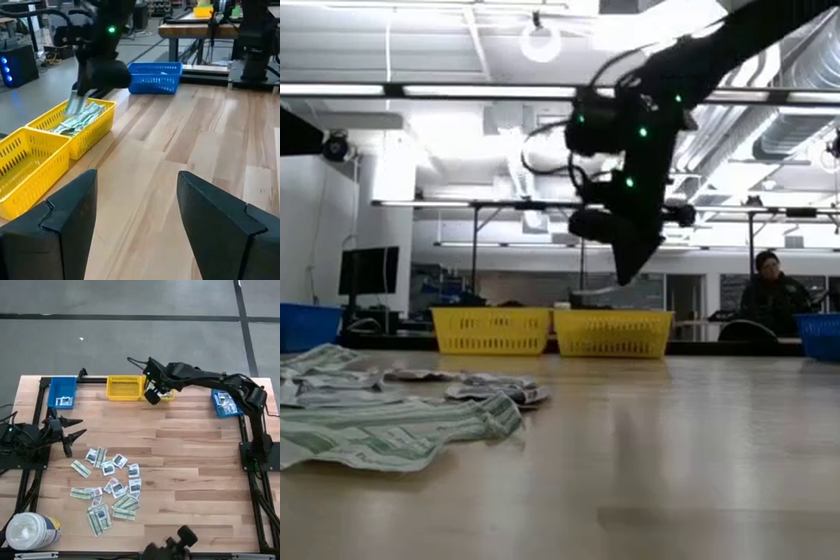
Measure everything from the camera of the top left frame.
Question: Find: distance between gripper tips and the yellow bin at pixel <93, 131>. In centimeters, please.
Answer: around 36.3cm

